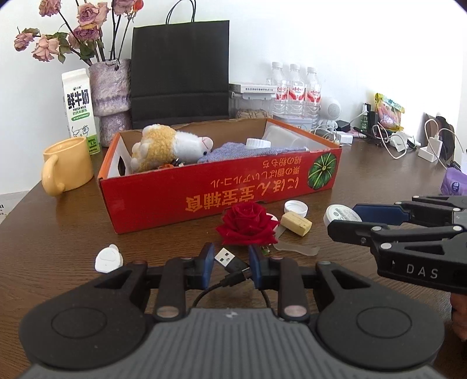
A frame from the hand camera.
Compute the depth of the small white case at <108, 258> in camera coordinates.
6.9 inches
